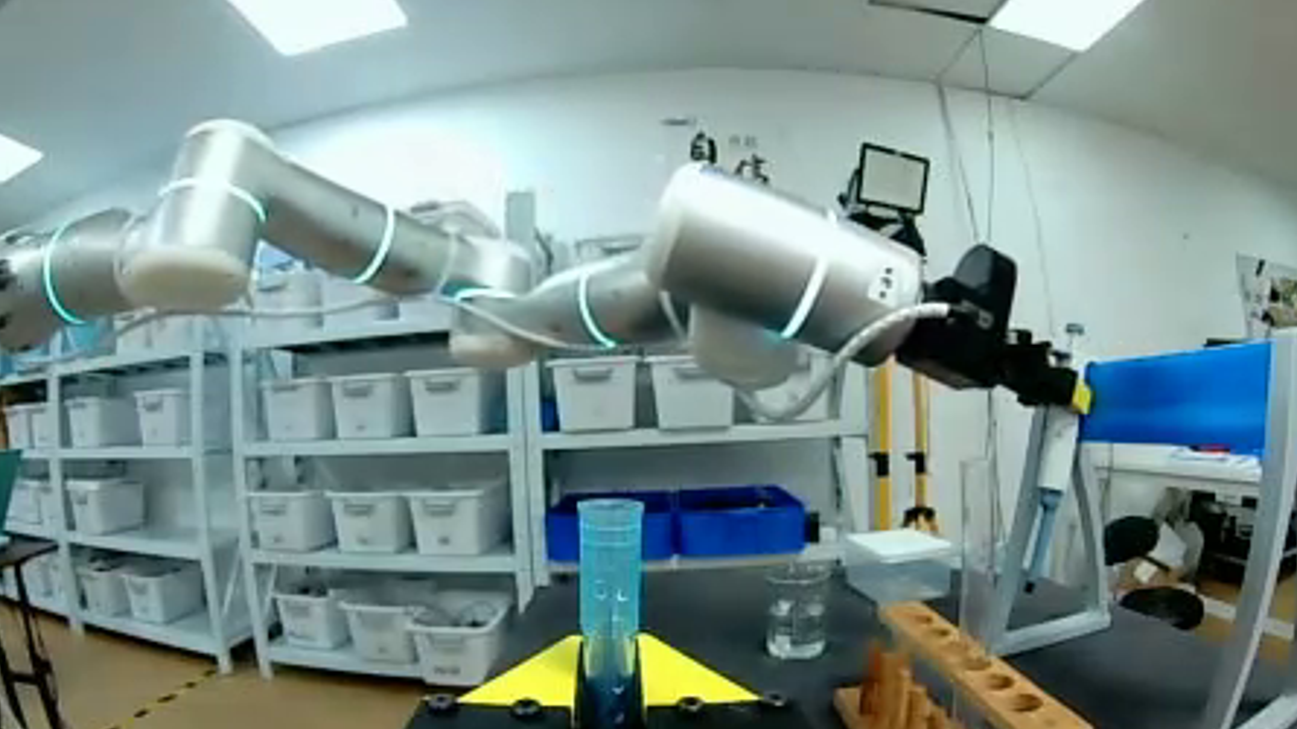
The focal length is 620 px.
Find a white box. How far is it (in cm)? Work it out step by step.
Pixel: (590, 386)
Edge pixels: (555, 393), (633, 393)
Size in the image = 633 - 555 = 78 px
Actual size ≈ 25.4 cm
Depth = focal length * actual size / size in the image = 620 * 25.4 / 78 = 201.9 cm
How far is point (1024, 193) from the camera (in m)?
2.462
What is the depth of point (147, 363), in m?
2.259
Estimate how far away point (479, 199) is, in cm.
260.5
